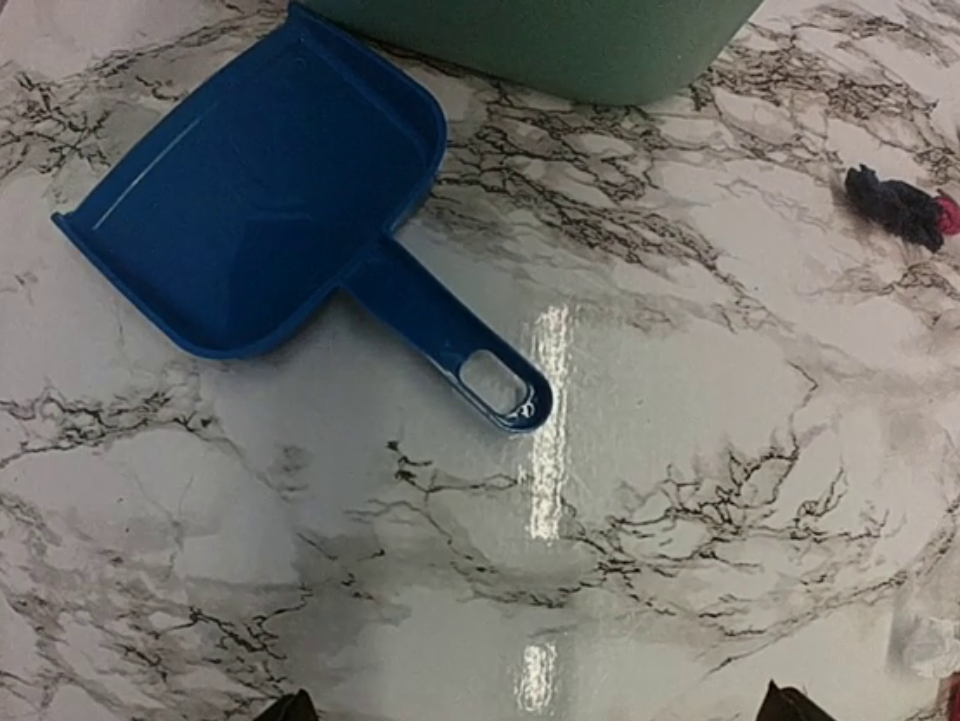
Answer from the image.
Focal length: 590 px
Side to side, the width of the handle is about 19 millimeters.
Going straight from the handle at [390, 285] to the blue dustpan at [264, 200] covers 63 millimeters.
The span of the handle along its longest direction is 75 millimeters.
